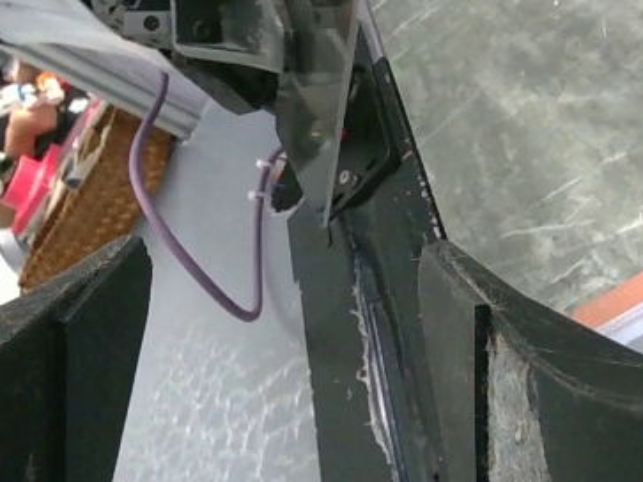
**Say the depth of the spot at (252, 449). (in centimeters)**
45.3 cm, roughly.

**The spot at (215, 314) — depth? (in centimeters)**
Looks like 57.5 cm.

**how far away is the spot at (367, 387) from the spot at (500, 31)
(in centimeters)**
I get 22.2 cm.

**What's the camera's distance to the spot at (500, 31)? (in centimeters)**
It's about 41.1 cm away.

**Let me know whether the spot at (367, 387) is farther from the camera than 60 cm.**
no

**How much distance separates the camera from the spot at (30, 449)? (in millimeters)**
Close to 90 mm.

